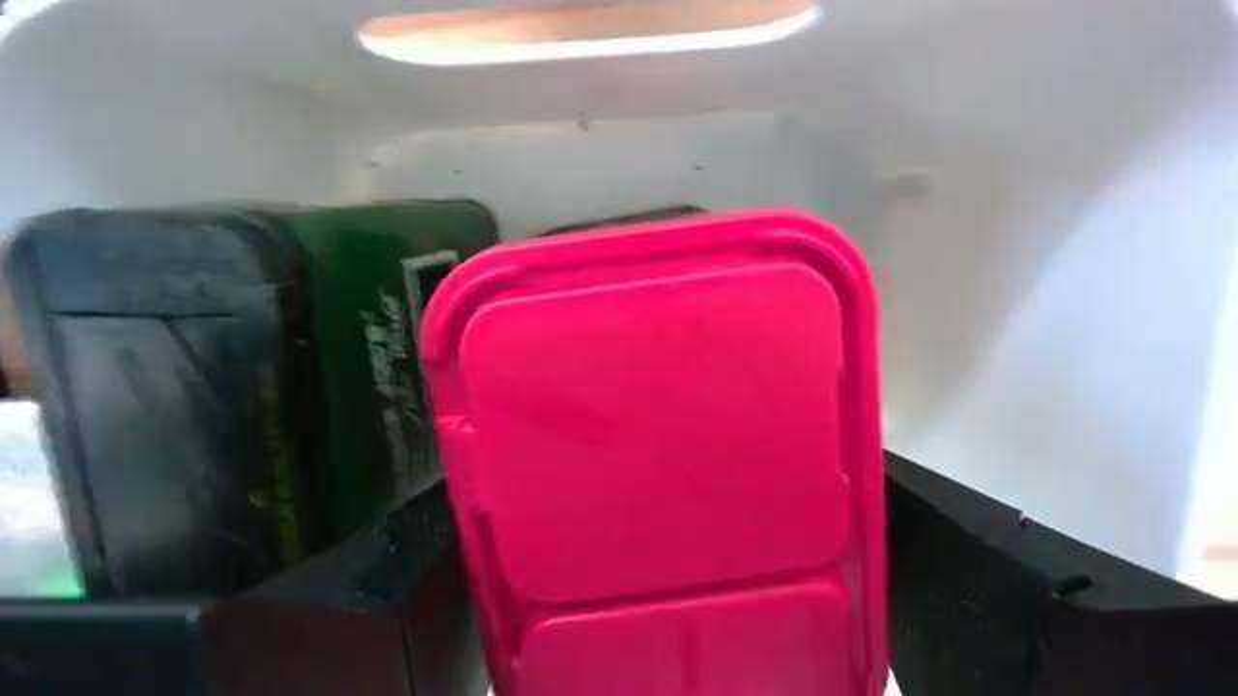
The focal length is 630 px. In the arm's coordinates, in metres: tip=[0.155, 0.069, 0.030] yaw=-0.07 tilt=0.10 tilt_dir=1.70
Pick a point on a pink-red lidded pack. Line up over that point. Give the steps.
Pink-red lidded pack: at (658, 424)
Where the gripper would land: (682, 463)
Error right in the image: about -0.005 m
Error up in the image: about 0.022 m
Image right, in the arm's axes = (cos(yaw), sin(yaw)) = (cos(-0.07), sin(-0.07)) = (0.998, -0.070)
Image up, in the arm's axes = (-sin(yaw), cos(yaw)) = (0.070, 0.998)
Move = error right * image right + error up * image up = -0.005 * (0.998, -0.070) + 0.022 * (0.070, 0.998) = (-0.003, 0.022) m
New position = tip + move = (0.155, 0.069) + (-0.003, 0.022) = (0.152, 0.091) m
Distance to move = sqrt((-0.003)^2 + 0.022^2) = 0.022 m
Already lined up (within 0.02 m)? 0.022 >= 0.02, so no
